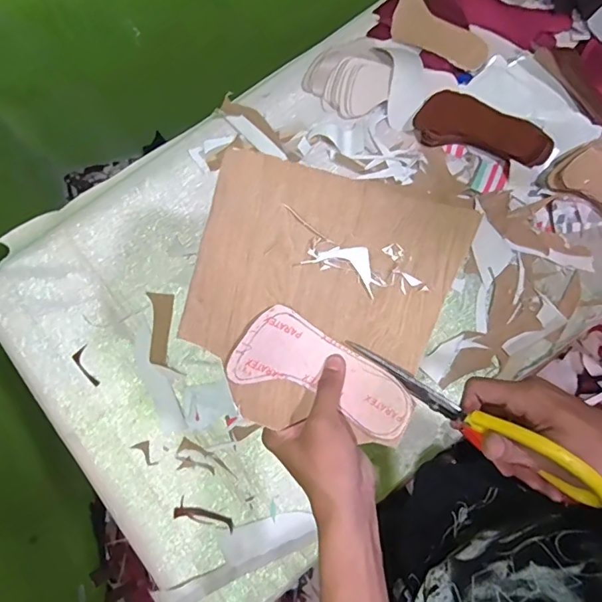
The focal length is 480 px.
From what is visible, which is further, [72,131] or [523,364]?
[72,131]

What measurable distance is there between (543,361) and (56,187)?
4.858 feet

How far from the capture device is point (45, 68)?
45.65 inches

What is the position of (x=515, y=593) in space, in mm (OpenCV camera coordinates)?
(141, 193, 316)

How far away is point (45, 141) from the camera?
1.397m

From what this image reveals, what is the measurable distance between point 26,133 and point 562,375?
5.483 feet

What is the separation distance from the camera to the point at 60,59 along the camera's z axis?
1159mm

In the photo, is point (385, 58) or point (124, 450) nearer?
point (124, 450)

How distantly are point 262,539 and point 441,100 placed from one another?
2.216 feet

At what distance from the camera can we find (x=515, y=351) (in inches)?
26.40

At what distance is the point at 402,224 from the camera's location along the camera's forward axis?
1.374 feet

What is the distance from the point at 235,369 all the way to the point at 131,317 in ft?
1.223

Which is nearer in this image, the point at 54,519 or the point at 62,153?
the point at 54,519

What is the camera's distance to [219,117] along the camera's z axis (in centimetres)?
74.9

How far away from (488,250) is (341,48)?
15.64 inches

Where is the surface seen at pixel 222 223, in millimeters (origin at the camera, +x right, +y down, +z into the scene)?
(-64, -64, 394)

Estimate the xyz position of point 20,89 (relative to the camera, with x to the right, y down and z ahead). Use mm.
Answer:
(-695, -525, 1190)

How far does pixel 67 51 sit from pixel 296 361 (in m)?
1.114

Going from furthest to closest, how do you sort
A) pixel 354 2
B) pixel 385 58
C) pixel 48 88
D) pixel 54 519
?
pixel 354 2
pixel 48 88
pixel 54 519
pixel 385 58

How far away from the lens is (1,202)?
3.648 ft

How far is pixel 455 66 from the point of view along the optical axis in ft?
2.469

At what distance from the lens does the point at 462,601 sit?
1.083ft

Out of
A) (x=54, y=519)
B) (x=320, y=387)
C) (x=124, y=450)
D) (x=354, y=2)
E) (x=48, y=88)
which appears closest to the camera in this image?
(x=320, y=387)
